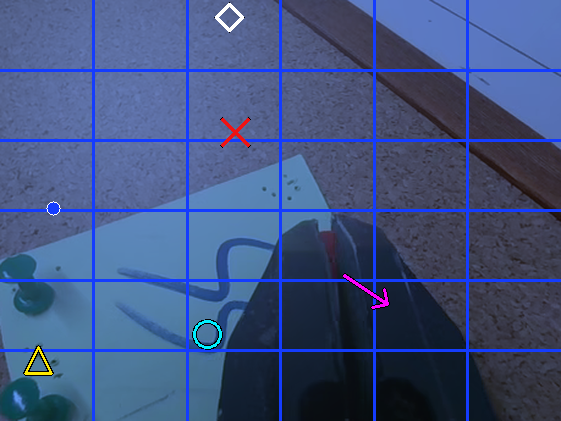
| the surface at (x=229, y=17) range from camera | 0.154 meters |
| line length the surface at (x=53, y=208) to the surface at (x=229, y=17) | 0.083 meters |
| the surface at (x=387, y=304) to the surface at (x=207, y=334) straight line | 0.046 meters |
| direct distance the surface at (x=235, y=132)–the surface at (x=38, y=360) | 0.070 meters |
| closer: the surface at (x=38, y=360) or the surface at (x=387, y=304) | The surface at (x=387, y=304) |
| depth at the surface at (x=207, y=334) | 0.101 meters |
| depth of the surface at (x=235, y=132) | 0.129 meters |
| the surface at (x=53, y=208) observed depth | 0.115 meters |
